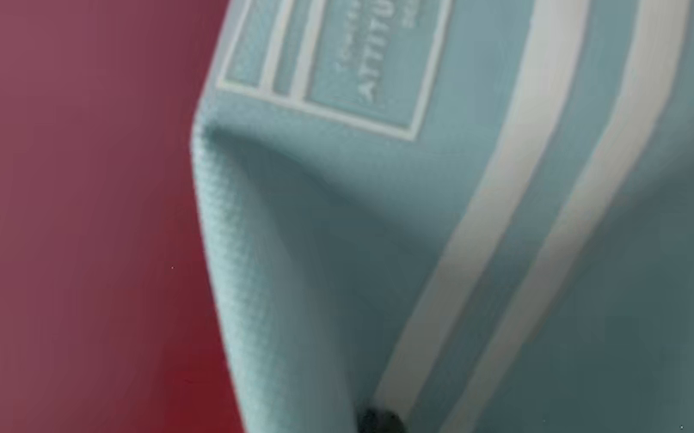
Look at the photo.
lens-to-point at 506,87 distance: 0.076 m
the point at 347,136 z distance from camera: 0.076 m
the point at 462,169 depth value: 0.080 m
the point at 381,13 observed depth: 0.074 m
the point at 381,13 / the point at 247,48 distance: 0.019 m
